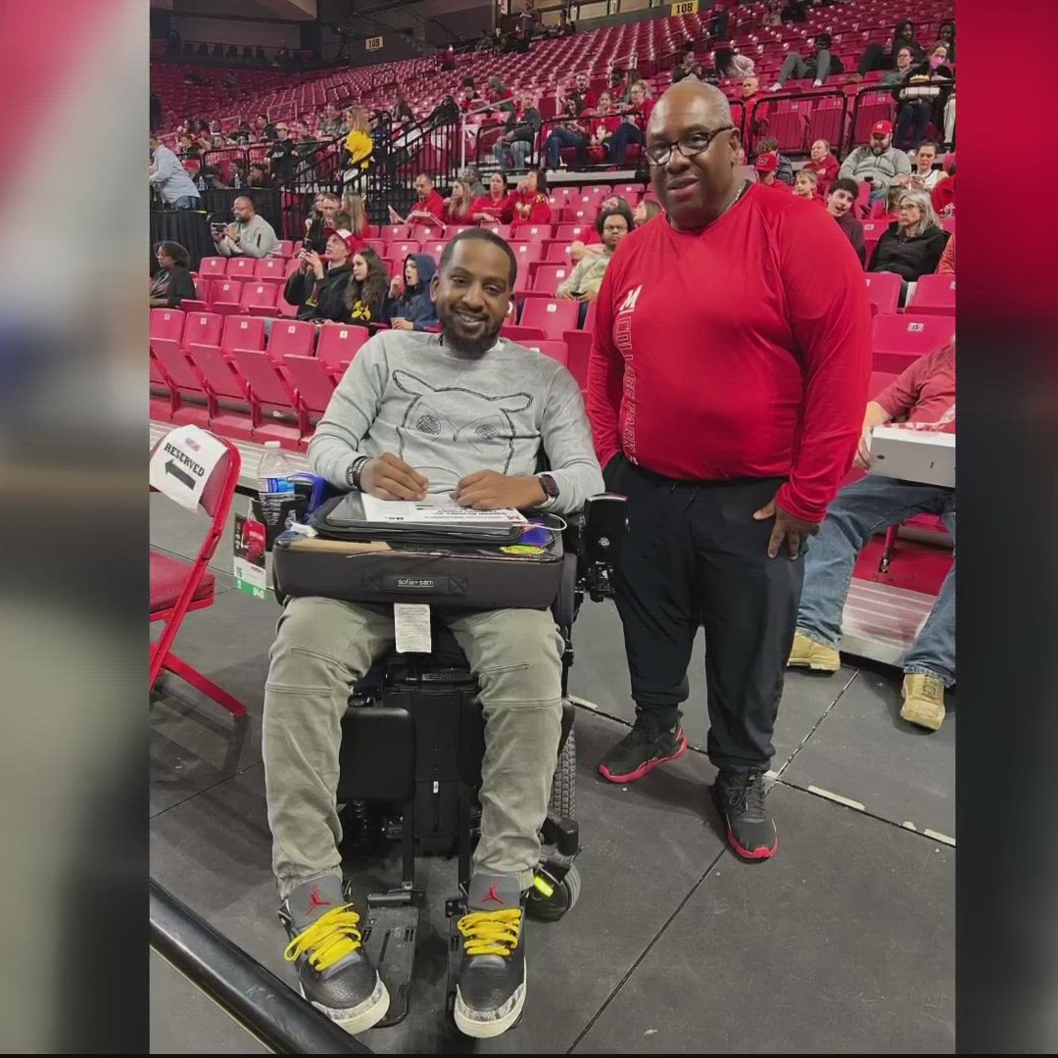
[INFO] length of the white paper at pixel column 435, row 512: 1 ft
[INFO] true width of the power wheelchair at pixel column 446, row 757: 2 ft
